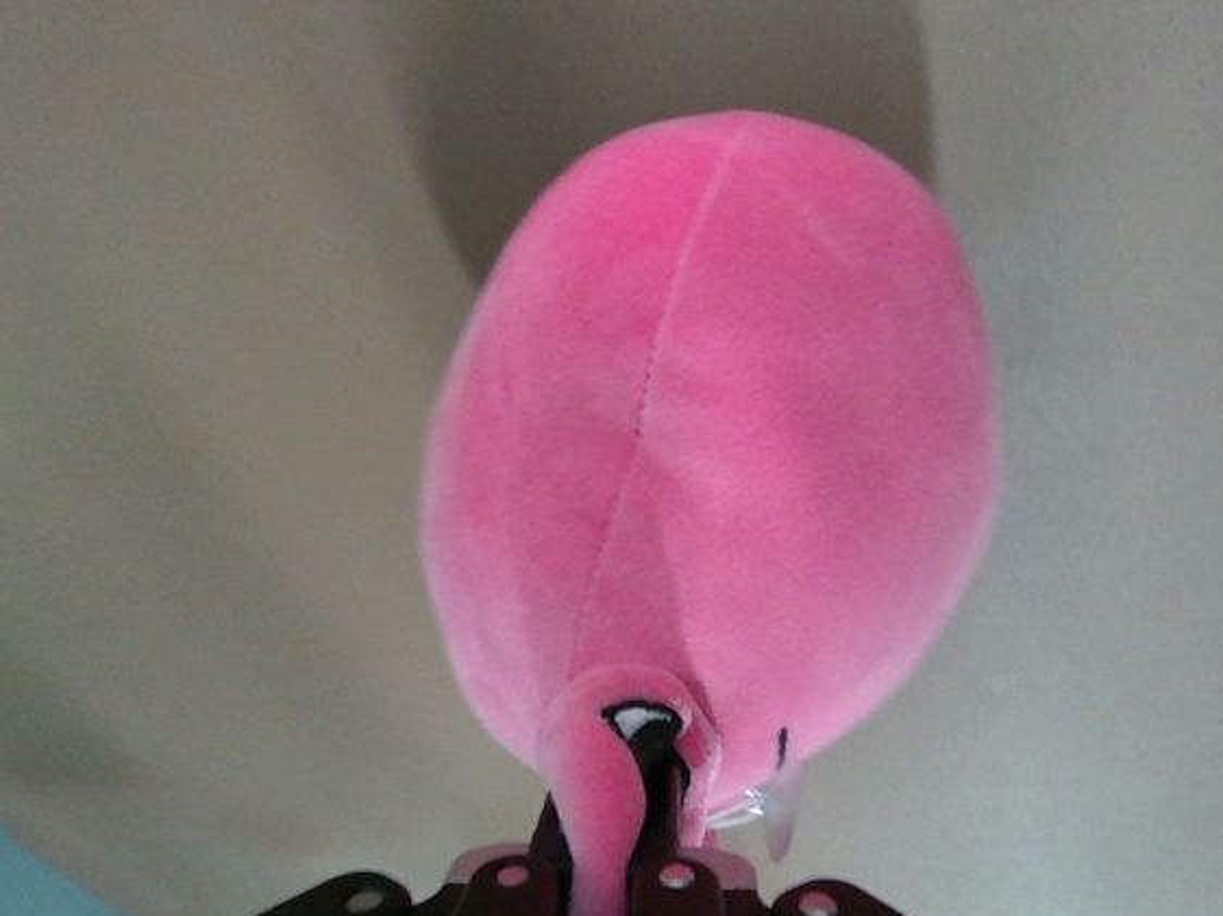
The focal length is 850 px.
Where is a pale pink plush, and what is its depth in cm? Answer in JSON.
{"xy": [712, 458], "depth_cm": 15.1}
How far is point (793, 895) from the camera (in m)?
0.115
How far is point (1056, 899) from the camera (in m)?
0.476
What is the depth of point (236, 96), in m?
0.264
